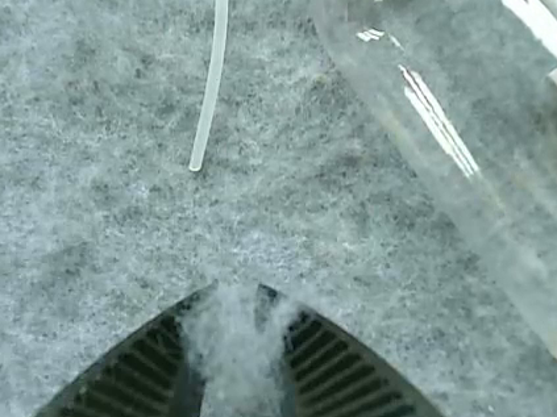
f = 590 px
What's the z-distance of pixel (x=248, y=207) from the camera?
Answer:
14.0 cm
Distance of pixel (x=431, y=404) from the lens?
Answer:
9.5 cm
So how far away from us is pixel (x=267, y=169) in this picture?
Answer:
14.1 cm
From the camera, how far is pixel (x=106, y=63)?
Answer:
14.5 cm
